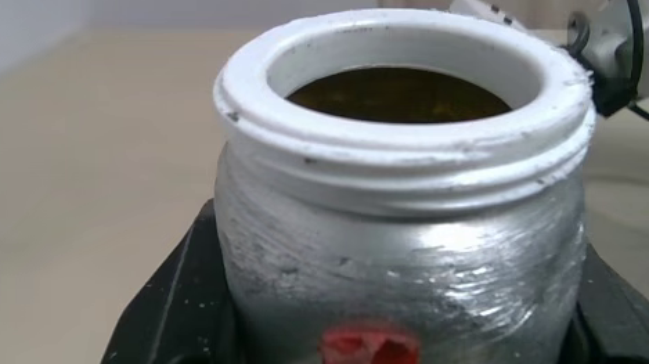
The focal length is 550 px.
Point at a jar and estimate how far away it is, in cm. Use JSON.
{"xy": [435, 229], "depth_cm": 5.3}
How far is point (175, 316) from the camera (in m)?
0.062
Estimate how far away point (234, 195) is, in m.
0.060
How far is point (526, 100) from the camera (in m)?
0.065
